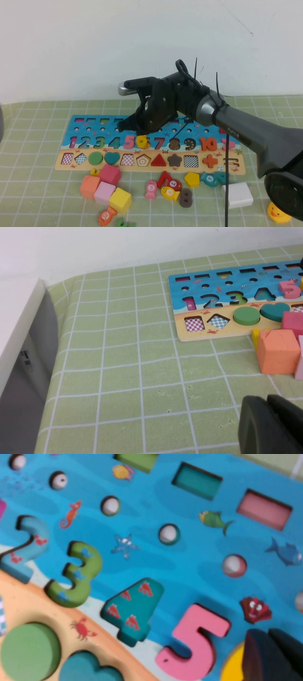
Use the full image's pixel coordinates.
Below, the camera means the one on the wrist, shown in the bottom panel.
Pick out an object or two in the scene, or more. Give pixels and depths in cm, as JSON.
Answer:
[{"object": "blue board", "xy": [142, 516], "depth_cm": 15.5}]

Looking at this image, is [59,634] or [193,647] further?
[59,634]

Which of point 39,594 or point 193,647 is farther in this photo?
point 39,594

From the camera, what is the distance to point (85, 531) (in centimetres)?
16.1

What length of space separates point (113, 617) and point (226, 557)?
0.220ft

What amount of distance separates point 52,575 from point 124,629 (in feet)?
0.17

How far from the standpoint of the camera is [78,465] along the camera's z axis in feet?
0.55

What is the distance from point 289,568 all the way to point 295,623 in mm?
26

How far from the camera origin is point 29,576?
0.548ft

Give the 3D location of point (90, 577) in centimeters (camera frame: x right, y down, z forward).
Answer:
(-3.2, 0.4, 15.9)

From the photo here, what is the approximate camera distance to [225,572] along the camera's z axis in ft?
0.47

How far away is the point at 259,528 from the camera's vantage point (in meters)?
0.14

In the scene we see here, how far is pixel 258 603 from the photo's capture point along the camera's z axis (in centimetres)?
13.8

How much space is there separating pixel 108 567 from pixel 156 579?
27 millimetres

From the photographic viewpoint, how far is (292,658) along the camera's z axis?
0.296ft

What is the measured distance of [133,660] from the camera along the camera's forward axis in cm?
14.7

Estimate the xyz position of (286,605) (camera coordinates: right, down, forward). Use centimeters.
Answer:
(6.5, 1.6, 13.6)

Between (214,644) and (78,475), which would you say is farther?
(78,475)
